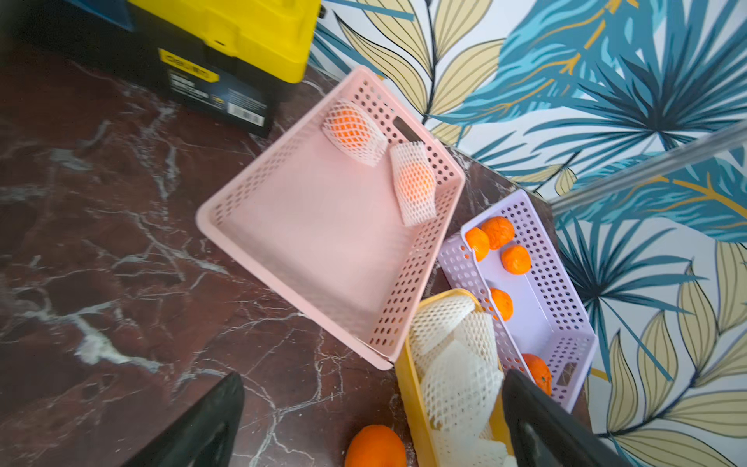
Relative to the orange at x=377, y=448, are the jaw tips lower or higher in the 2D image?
higher

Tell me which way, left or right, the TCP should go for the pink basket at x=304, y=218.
left

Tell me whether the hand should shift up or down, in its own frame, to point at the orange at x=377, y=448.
down

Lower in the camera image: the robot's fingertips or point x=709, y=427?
point x=709, y=427

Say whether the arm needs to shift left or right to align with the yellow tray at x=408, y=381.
right

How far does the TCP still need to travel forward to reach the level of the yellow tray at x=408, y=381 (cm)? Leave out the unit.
16

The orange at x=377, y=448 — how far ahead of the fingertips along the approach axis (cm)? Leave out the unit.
10

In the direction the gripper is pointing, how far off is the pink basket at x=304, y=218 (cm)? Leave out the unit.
29

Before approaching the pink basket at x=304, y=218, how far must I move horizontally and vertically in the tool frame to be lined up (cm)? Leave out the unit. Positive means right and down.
(-10, 7)

